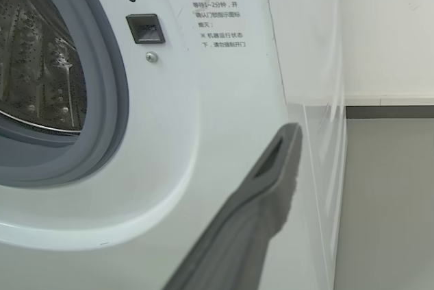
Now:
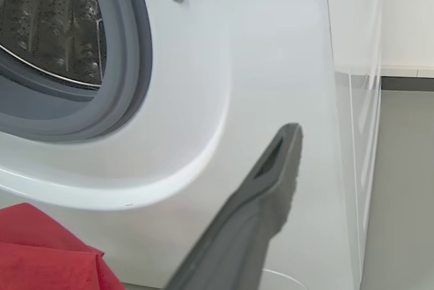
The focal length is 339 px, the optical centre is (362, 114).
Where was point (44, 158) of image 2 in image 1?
[20, 202]
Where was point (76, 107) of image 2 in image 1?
[54, 153]
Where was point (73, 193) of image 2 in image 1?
[48, 235]
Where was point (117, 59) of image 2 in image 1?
[97, 110]
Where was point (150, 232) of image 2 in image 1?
[125, 268]
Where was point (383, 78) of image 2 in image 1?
[347, 108]
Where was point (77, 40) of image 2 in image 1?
[48, 87]
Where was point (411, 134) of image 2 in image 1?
[376, 159]
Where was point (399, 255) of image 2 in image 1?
[368, 276]
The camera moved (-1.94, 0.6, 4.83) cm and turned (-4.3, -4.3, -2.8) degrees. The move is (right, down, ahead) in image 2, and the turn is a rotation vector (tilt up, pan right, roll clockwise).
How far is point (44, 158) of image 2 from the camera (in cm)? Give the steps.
Same point in image 1: (20, 202)
Lens distortion: too large to triangulate
Depth by eye ~ 35.6 cm
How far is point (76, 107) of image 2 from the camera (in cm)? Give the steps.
Same point in image 1: (54, 153)
Lens distortion: too large to triangulate
Depth by eye ~ 34.1 cm
